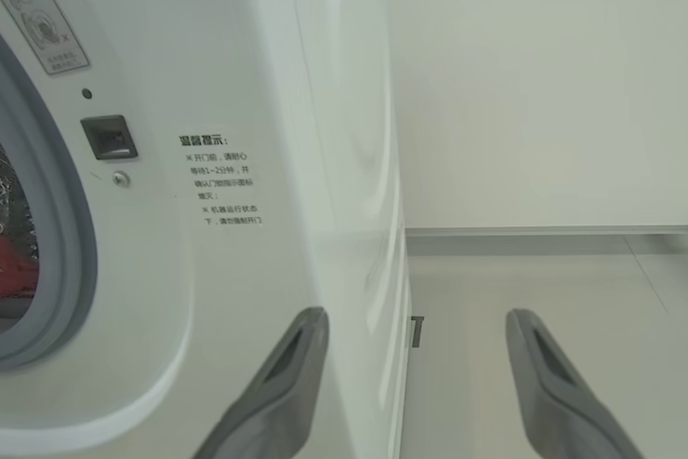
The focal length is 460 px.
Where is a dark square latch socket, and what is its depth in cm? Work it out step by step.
Location: (108, 134)
Edges: (101, 117), (117, 158)
Apparent size = √((117 - 101)² + (158 - 117)²) = 44 px
Physical size ≈ 2.0 cm
Depth = focal length × physical size / apparent size = 460 × 2.0 / 44 = 20.9 cm
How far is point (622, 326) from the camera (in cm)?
76.1
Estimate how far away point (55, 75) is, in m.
0.204
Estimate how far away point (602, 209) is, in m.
0.860
